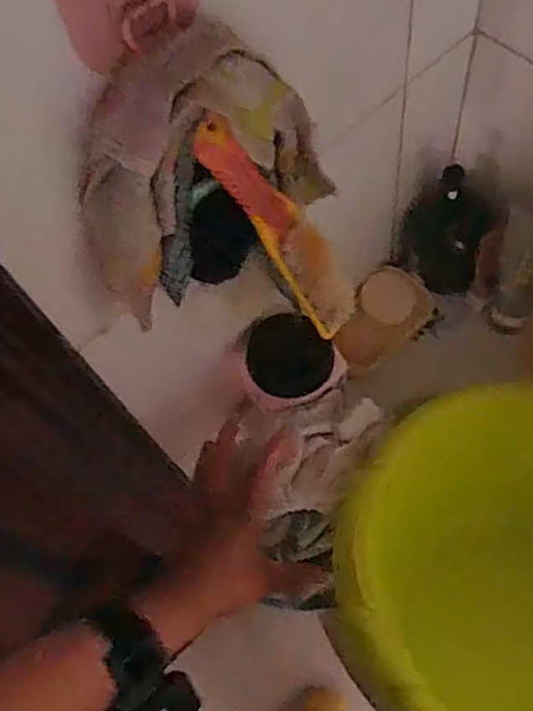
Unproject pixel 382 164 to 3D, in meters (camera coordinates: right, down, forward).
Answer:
(0.104, -0.168, 0.564)

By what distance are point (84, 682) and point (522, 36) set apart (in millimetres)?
571

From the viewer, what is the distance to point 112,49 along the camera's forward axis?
1.018 feet

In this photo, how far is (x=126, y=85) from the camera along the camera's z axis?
1.049ft

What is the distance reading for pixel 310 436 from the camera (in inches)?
20.94

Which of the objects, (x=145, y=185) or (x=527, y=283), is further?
(x=527, y=283)

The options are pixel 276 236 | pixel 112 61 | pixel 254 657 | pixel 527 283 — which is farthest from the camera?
pixel 254 657

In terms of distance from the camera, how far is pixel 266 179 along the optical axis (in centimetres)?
38.2

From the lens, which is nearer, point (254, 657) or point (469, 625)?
point (469, 625)

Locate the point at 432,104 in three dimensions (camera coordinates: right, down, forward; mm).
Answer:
(147, -220, 560)

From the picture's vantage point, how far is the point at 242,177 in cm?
36.0

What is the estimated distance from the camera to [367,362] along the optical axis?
63.9cm

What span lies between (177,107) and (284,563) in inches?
15.35

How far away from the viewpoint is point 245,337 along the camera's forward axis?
57.7cm

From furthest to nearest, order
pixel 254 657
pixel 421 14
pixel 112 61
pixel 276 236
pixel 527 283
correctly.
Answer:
pixel 254 657 > pixel 527 283 > pixel 421 14 > pixel 276 236 > pixel 112 61

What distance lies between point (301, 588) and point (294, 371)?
0.196 meters

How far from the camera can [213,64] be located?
30.4 cm

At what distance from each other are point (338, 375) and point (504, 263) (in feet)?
0.648

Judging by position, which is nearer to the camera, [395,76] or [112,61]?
[112,61]

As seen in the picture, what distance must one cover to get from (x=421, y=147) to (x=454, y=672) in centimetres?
54.4

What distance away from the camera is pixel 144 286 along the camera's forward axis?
389 mm

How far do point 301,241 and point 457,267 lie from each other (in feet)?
1.097

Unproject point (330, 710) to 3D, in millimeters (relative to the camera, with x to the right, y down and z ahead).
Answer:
(119, 652, 1131)
